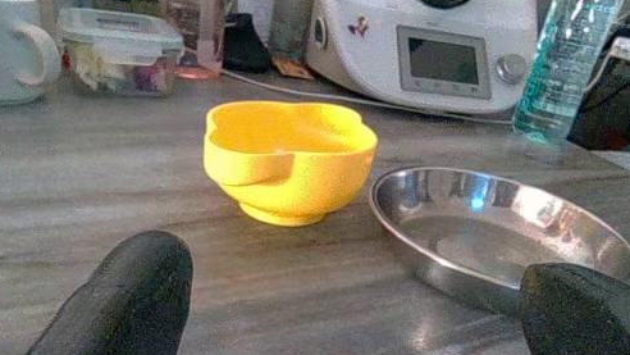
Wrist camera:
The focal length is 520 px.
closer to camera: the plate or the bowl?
The bowl.
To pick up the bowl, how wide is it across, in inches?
3.9 inches.
